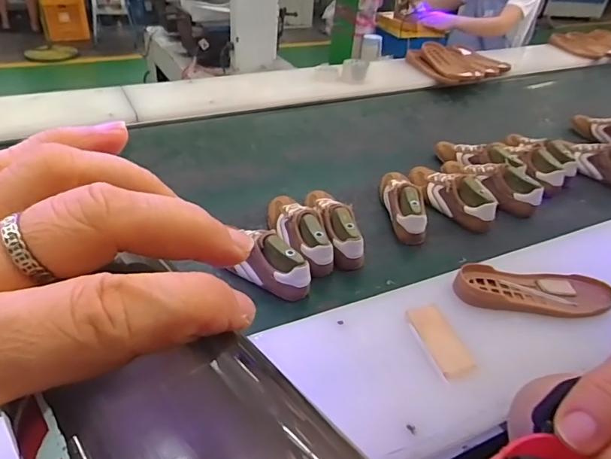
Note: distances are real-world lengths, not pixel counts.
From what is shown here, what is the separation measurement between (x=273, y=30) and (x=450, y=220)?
101.9cm

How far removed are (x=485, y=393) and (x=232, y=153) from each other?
2.875 feet

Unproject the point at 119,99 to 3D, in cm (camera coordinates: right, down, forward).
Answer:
(-56.0, -39.1, 134.2)

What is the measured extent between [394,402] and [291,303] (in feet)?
0.89

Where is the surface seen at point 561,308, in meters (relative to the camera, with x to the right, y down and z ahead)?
(0.417, 0.130, 0.778)

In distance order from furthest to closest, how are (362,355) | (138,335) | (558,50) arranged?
(558,50) > (362,355) > (138,335)

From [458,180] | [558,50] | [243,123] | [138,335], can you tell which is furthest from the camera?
[558,50]

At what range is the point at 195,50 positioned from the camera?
1.79m

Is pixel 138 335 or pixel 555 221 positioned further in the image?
pixel 555 221

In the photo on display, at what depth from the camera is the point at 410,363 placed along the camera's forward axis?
2.191 feet

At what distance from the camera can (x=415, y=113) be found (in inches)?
62.08

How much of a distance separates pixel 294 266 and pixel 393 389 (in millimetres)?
258

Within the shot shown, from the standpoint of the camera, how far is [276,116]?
1.46 meters

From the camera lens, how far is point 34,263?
0.11 meters

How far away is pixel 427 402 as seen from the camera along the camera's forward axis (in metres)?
0.61

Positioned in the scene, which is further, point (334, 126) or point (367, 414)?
point (334, 126)

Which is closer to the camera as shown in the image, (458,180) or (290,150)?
(458,180)

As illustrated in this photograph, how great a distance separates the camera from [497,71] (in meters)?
1.92

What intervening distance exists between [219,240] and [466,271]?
28.83 inches

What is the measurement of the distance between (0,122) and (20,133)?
0.08m

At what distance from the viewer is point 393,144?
141.7 centimetres

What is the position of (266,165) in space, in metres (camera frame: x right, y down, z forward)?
(-0.107, -0.174, 1.232)

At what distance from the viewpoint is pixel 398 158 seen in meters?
1.34
